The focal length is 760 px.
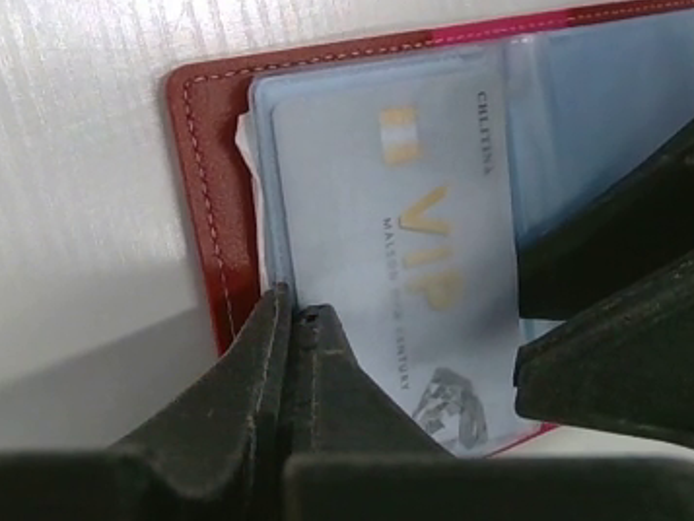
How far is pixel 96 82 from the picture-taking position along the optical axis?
13.2cm

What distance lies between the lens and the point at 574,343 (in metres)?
0.14

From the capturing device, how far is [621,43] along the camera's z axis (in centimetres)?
18.5

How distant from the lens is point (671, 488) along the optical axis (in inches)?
1.30

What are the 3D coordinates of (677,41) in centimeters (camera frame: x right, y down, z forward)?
(8.6, -5.7, 19.6)

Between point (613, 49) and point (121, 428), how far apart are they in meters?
0.14

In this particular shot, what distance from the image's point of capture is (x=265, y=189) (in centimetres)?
14.5

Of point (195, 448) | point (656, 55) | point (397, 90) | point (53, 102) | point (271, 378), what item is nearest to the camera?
point (195, 448)

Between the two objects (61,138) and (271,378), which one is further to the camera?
(61,138)

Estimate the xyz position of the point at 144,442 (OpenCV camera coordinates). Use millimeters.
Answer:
(-22, 19, 82)

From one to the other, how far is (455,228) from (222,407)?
0.09 m

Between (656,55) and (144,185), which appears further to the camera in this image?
(656,55)

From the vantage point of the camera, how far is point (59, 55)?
0.13 meters

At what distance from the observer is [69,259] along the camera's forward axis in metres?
0.13

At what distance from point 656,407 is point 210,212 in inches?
3.52

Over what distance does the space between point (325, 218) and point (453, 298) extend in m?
0.04

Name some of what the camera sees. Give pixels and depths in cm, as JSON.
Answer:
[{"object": "open card holder", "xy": [214, 170], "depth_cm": 14.3}]

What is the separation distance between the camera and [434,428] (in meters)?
0.17
